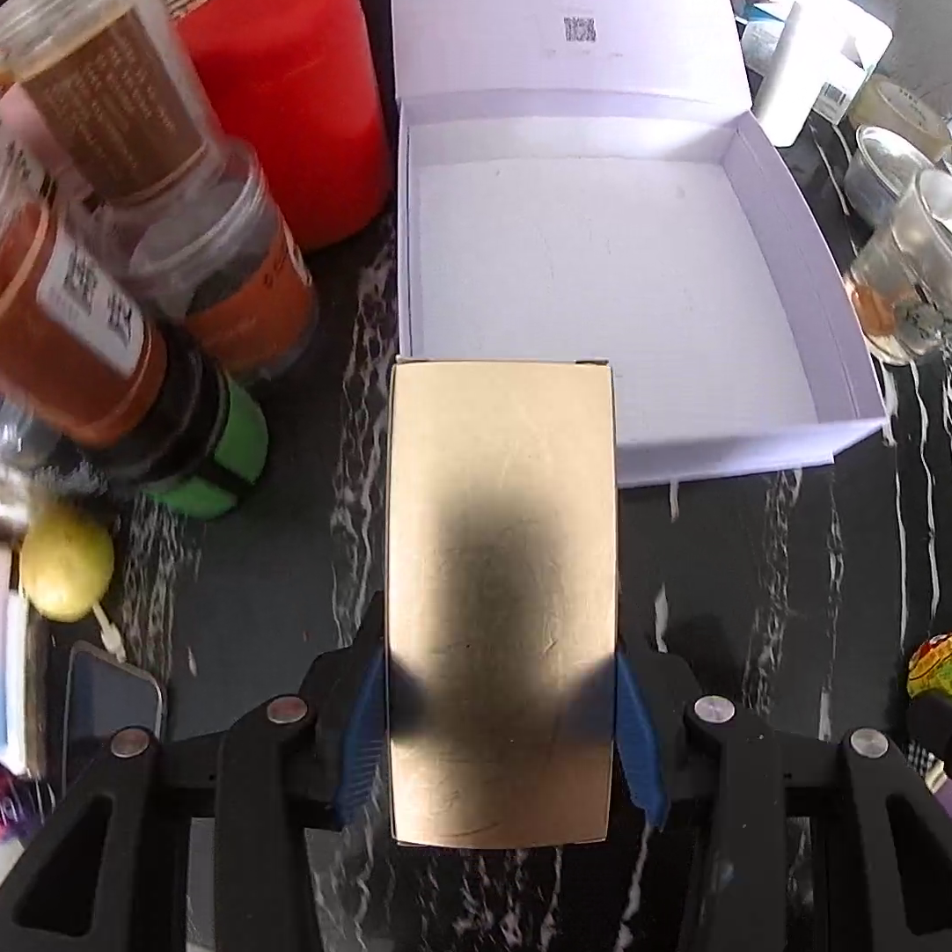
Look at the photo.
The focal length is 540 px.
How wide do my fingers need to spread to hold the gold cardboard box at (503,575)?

4.4 centimetres

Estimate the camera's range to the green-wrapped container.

20.8 centimetres

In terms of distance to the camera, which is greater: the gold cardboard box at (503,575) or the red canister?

the red canister

